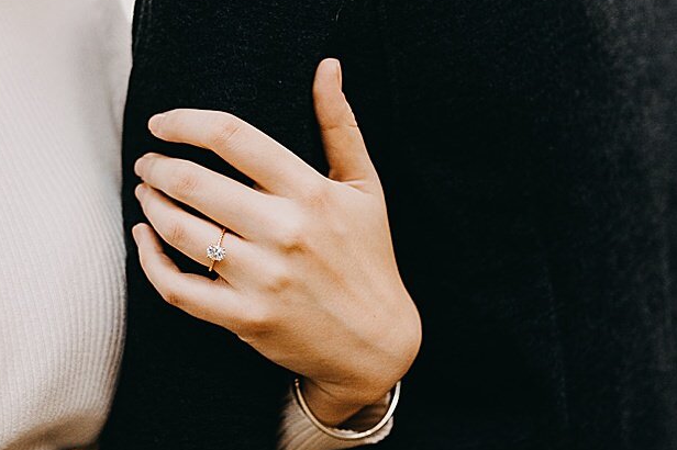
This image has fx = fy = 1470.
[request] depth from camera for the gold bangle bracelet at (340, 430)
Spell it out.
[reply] Seventy-nine centimetres.
